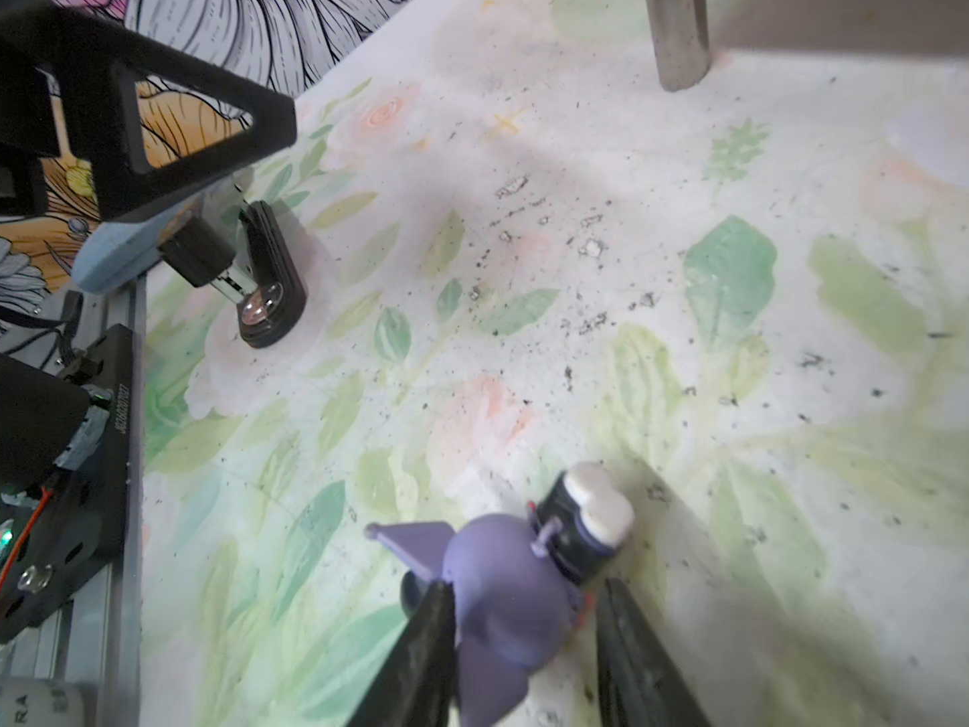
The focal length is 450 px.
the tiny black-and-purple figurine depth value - 104 mm
